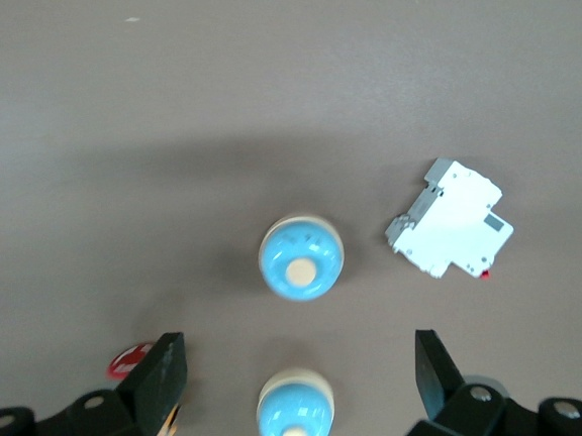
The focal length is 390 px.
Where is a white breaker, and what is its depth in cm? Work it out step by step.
Position in the image: (450, 226)
Edges: (423, 270), (486, 178)
Span in the image = √((486 - 423)² + (270 - 178)²) = 112 px
Physical span ≈ 7.7 cm
Distance = focal length · physical span / span in the image = 390 · 7.7 / 112 = 26.8 cm
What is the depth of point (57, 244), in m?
0.30
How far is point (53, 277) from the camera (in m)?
0.31
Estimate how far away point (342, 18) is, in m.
0.28
